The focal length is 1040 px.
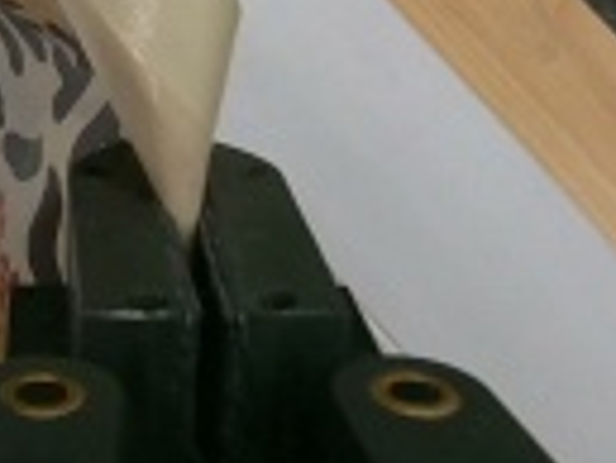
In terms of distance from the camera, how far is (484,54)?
1.212 feet

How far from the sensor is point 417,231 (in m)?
0.31

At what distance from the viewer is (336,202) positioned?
29.9 centimetres

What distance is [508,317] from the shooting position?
0.31 metres

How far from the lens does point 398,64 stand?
32.6 cm

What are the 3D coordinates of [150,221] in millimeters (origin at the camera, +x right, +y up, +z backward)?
(-14, 1, -90)

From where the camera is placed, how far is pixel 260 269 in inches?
3.34

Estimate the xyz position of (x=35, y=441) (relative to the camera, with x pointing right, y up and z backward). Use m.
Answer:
(-0.017, -0.013, -0.064)

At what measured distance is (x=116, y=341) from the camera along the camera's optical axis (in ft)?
0.25

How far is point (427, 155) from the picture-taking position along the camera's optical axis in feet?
1.05

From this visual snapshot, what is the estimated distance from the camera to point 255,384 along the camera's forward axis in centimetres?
7.9

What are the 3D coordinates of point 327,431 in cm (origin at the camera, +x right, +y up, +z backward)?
(0.1, -1.3, -7.3)
